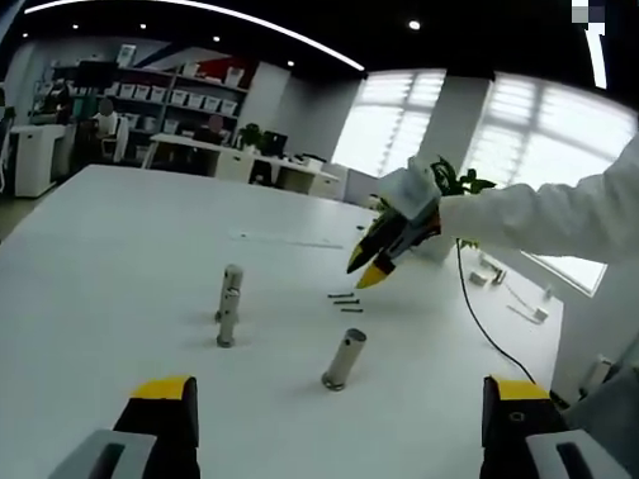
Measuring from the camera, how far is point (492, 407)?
0.247 feet

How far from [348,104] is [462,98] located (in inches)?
86.93

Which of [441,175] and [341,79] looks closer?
[441,175]

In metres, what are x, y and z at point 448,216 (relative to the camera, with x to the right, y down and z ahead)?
(0.180, -0.036, 0.348)

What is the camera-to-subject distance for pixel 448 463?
0.522 feet

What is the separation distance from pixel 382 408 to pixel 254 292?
0.727 feet

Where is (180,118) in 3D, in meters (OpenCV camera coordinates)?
(-2.576, -2.283, 4.141)

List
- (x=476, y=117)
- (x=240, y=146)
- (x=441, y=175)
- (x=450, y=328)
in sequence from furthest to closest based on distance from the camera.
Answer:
1. (x=240, y=146)
2. (x=476, y=117)
3. (x=441, y=175)
4. (x=450, y=328)

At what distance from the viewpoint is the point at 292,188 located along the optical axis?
142.56 inches

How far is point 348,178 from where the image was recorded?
5.754 feet

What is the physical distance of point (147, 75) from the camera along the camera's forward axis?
3.511 m

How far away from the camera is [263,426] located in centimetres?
16.8

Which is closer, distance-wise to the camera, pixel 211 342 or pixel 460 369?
pixel 211 342

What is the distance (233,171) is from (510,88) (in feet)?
10.336

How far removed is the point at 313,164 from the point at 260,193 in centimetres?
295.9

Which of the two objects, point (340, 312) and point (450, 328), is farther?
point (450, 328)

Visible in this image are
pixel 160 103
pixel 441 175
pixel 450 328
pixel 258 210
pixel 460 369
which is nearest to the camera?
pixel 460 369

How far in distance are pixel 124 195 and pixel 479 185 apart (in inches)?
40.97

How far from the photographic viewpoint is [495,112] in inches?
84.96

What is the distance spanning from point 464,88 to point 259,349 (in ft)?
10.908

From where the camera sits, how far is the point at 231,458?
13.2 centimetres

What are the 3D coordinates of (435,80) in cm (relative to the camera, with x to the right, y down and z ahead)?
(145.7, -212.1, 282.6)

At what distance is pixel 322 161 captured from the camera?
399.3 cm
